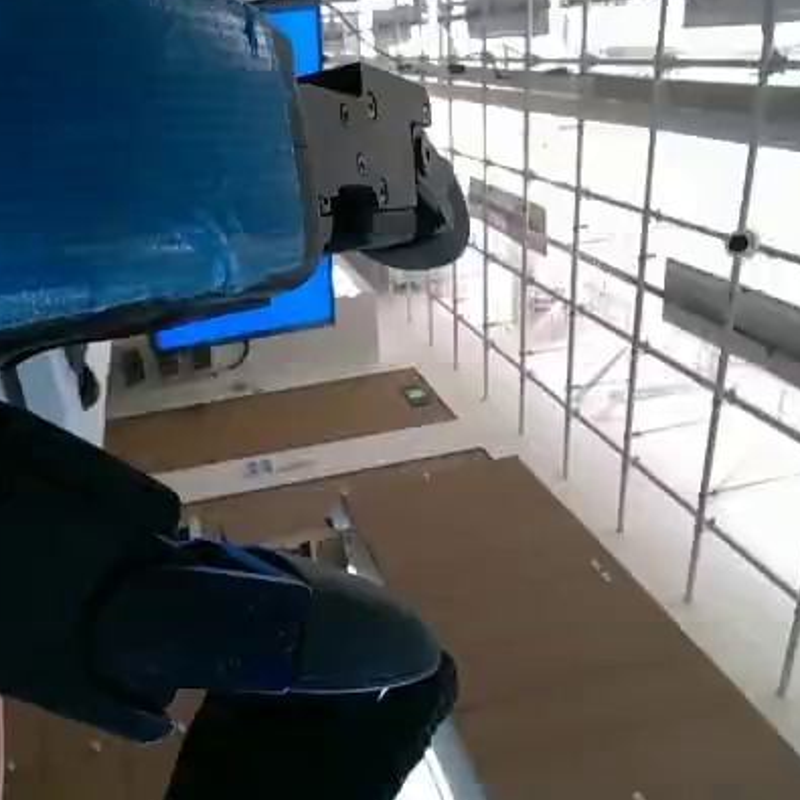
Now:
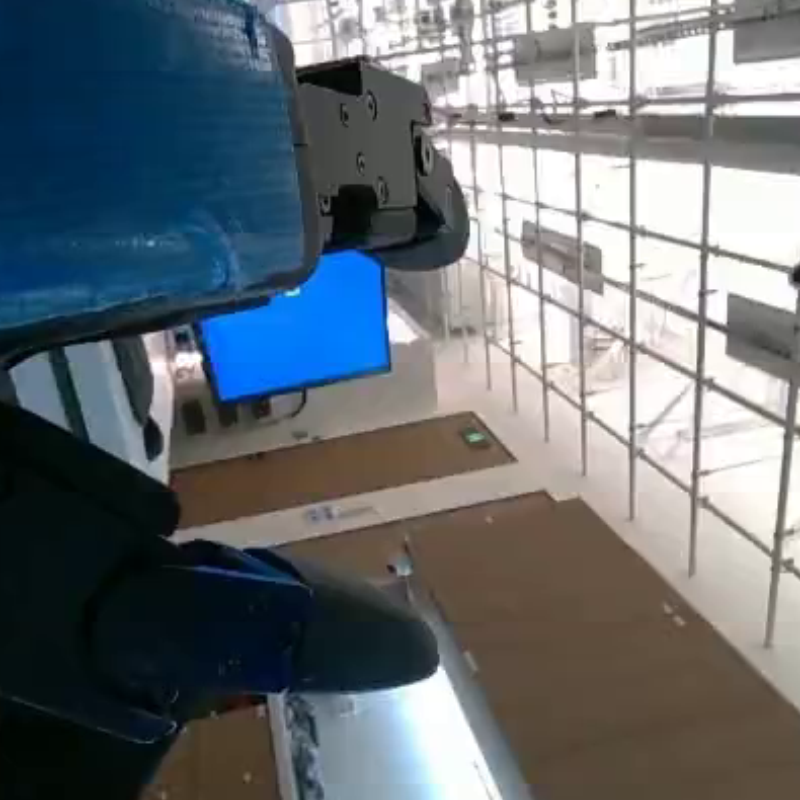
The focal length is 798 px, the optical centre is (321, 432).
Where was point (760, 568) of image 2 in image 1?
[684, 526]
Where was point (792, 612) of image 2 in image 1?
[712, 569]
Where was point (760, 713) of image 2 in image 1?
[678, 665]
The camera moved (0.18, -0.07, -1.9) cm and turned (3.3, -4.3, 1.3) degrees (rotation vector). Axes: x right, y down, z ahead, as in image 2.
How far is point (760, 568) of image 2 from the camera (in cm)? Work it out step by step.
Match in image 1: (684, 526)
Lens distortion: small
With the camera's turn undone = (684, 526) rotated by (-3.3, 4.3, -1.3) degrees = (765, 568)
Disparity in x = 765 - 760 = 5 px, too small to triangulate
Estimated depth ~ 306.2 cm
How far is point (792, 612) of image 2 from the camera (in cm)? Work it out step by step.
Match in image 1: (712, 569)
Lens distortion: small
With the camera's turn undone = (712, 569) rotated by (-3.3, 4.3, -1.3) degrees = (798, 613)
Disparity in x = 798 - 792 = 6 px, too small to triangulate
Estimated depth ~ 283.7 cm
